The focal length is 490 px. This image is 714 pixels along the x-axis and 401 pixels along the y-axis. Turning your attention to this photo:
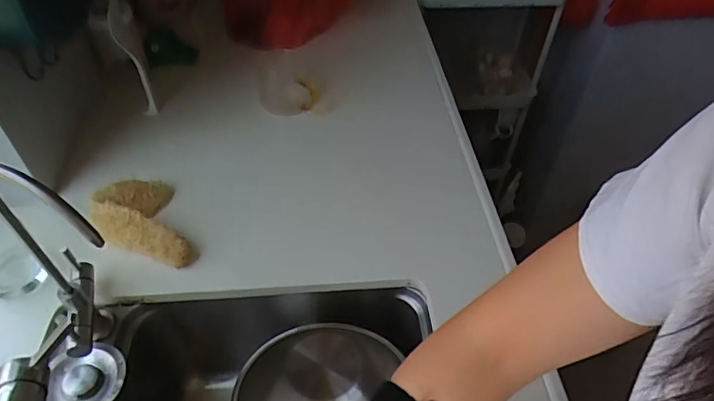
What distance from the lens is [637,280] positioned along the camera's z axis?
25.3 centimetres

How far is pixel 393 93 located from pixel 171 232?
493mm

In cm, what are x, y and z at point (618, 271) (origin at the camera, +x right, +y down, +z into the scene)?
(13.9, 3.8, 26.0)

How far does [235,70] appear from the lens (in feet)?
2.763

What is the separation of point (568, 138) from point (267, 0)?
1.006 meters

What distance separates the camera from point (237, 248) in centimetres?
106.9

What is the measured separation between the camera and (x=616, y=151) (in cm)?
158.1

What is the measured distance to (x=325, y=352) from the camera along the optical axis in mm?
683

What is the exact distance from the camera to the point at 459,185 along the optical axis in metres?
1.082

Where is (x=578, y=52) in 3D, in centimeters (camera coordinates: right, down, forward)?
(59.8, -39.9, 131.9)

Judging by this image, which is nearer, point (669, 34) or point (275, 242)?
point (275, 242)

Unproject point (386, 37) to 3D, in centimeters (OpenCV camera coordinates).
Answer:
(5.9, -33.4, 99.8)

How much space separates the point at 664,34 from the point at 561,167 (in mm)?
482

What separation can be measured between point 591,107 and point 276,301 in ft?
3.959

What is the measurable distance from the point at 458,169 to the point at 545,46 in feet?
1.524

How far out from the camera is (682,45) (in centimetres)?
127.0

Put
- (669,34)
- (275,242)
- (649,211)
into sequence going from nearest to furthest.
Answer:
(649,211)
(275,242)
(669,34)

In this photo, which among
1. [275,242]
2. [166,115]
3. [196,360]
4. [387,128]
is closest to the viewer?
[196,360]

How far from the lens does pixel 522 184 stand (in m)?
1.583

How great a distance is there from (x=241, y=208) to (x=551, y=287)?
786mm

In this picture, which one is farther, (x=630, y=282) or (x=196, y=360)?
(x=196, y=360)

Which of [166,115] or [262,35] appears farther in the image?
[262,35]

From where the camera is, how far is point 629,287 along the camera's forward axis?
25.7 cm
